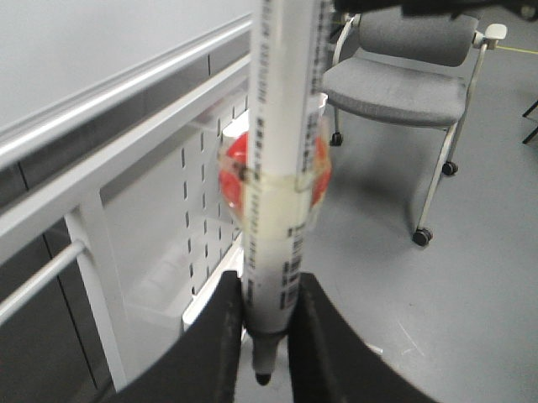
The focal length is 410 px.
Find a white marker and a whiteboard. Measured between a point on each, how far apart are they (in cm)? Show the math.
White marker: pixel (290, 28), depth: about 7.8 cm
Whiteboard: pixel (62, 46), depth: about 25.6 cm
Offset across the image: about 14.2 cm
Depth offset = 25.6 - 7.8 = 17.8 cm
Distance = sqrt(offset across the image^2 + depth offset^2) = sqrt(14.2^2 + 17.8^2) = 22.8 cm
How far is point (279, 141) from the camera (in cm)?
8.8
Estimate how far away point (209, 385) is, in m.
0.065
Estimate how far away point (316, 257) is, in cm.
135.2
